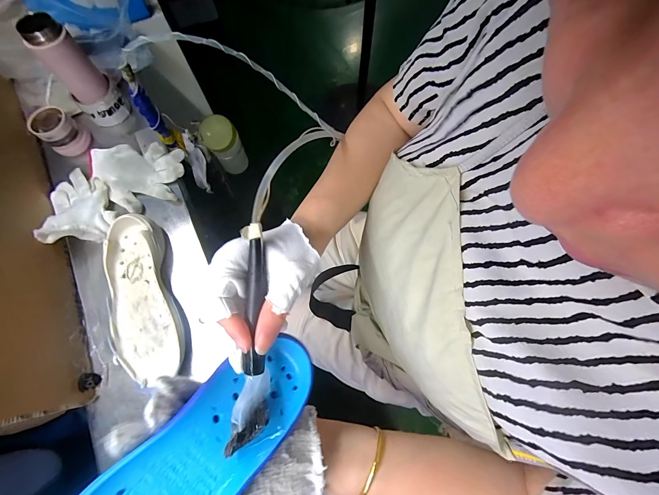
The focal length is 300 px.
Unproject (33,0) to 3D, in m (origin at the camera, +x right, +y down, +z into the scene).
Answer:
(-0.521, -0.434, 0.530)

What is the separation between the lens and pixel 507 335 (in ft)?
0.562

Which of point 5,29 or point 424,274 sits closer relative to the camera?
point 424,274

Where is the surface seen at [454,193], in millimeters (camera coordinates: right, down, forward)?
(85, -36, 203)

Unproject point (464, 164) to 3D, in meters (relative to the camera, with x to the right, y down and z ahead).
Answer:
(0.089, -0.054, 0.198)

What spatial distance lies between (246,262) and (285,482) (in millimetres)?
164

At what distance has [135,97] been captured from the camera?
465 mm

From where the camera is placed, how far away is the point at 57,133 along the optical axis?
549 millimetres

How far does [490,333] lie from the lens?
0.579 feet

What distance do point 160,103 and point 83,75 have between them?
0.320 meters

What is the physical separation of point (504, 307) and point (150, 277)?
0.502 metres

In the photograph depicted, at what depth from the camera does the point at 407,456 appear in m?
0.266

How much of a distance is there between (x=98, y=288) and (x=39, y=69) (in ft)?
1.431

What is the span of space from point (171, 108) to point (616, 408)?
1.055 meters

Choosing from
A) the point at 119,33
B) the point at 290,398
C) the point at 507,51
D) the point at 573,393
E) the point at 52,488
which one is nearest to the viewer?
the point at 573,393

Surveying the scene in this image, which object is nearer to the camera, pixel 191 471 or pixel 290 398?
pixel 191 471

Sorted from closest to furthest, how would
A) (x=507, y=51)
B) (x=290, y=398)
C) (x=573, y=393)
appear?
(x=573, y=393) < (x=507, y=51) < (x=290, y=398)

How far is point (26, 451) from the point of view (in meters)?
0.453

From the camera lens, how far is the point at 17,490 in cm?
43.0

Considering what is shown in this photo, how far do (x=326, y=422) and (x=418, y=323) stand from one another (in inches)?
5.37

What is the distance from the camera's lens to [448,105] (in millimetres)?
208

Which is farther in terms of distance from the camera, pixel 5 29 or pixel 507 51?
pixel 5 29

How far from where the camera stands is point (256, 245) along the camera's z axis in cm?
22.7
